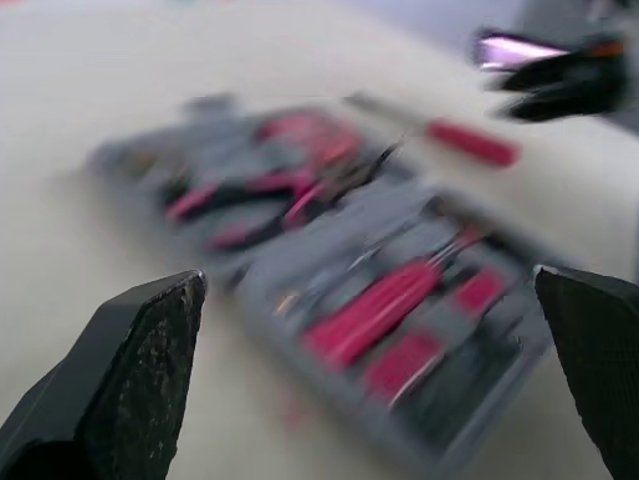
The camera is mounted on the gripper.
Input: How far from the camera would you say the surface at 427,129 is?
a. 226 millimeters b. 463 millimeters c. 663 millimeters d. 324 millimeters
Output: b
Input: Please report the distance between the lens and the surface at 408,388.
a. 106 millimeters b. 360 millimeters c. 665 millimeters d. 196 millimeters
Output: d
Input: Can you tell if the surface at 317,379 is more than 94 millimeters away from the camera?
a. No b. Yes
Output: b
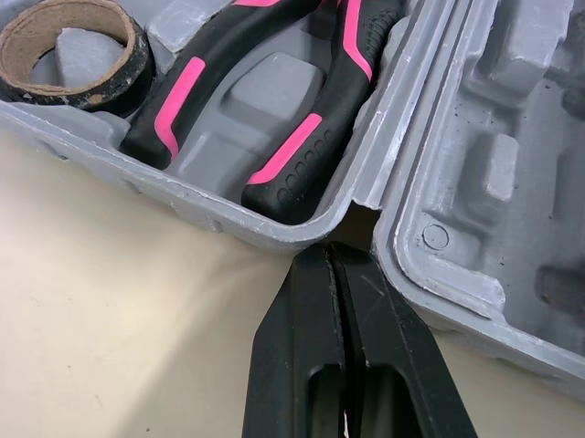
Input: How far from the camera would you say the surface at 57,83 is?
a. 48 millimeters b. 105 millimeters c. 227 millimeters
Output: b
Input: Please report the distance between the lens and the surface at 102,41.
a. 108 millimeters b. 176 millimeters
Output: a
Input: Can you tell if the surface at 166,192 is more than 150 millimeters away from the camera?
a. Yes b. No
Output: b
